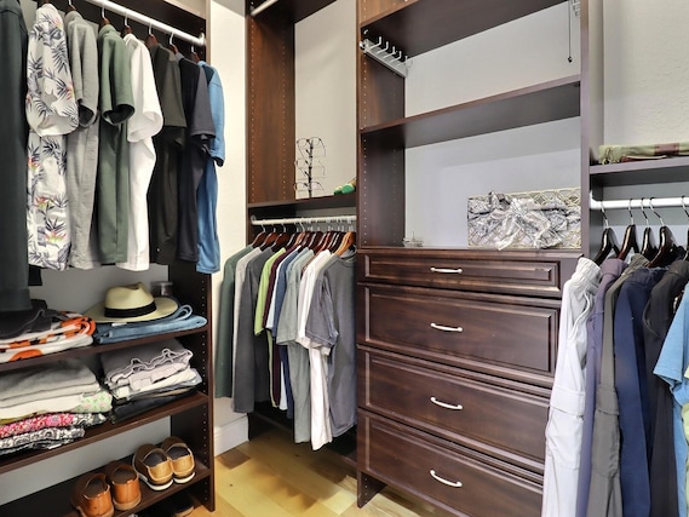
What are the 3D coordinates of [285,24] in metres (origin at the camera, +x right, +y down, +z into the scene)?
(-0.35, -1.40, 2.34)

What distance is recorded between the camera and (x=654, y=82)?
1.32m

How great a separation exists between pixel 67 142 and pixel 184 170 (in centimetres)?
36

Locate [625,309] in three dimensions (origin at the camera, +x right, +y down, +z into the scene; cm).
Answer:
(68, 12, 94)

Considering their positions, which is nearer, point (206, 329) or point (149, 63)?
point (149, 63)

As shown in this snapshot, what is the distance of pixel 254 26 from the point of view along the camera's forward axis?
2188 millimetres

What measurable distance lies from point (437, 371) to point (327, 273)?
0.57 metres

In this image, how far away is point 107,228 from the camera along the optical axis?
1230 millimetres

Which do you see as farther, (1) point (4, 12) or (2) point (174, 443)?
(2) point (174, 443)

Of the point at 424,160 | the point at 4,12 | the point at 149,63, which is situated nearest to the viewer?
the point at 4,12

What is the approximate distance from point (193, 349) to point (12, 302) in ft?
2.54

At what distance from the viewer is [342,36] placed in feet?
6.98

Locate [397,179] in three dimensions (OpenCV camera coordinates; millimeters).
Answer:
(253, -374, 1855)

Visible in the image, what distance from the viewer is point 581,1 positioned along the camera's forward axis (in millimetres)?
1124

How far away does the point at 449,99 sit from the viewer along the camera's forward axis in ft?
5.81

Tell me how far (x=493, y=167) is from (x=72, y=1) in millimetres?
1706

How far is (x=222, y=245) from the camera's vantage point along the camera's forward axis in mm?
2074

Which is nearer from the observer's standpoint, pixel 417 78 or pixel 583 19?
pixel 583 19

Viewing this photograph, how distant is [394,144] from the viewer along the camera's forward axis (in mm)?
1790

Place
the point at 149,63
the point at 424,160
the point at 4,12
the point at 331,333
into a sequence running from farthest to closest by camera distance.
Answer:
the point at 424,160
the point at 331,333
the point at 149,63
the point at 4,12

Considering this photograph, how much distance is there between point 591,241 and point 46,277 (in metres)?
1.93

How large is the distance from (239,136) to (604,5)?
1703mm

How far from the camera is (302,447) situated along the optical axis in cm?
213
